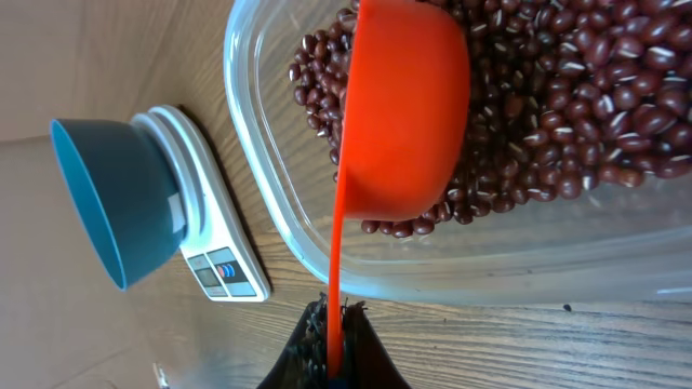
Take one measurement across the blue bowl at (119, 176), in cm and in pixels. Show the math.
Actual size ≈ 13.8 cm
Edges: (93, 120), (158, 266)
Apparent size = √((158 − 93)² + (266 − 120)²) = 160 px
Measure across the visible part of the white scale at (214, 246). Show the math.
Actual size ≈ 21.3 cm
Edges: (155, 107), (239, 300)
Apparent size = √((239 − 155)² + (300 − 107)²) = 210 px
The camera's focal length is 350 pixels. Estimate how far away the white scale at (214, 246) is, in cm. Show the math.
Distance = focal length × actual size / apparent size = 350 × 21.3 / 210 = 35.5 cm
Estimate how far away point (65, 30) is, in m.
0.528
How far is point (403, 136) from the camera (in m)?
0.091
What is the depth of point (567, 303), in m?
0.147
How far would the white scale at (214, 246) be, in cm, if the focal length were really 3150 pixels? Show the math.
Distance = focal length × actual size / apparent size = 3150 × 21.3 / 210 = 319.5 cm
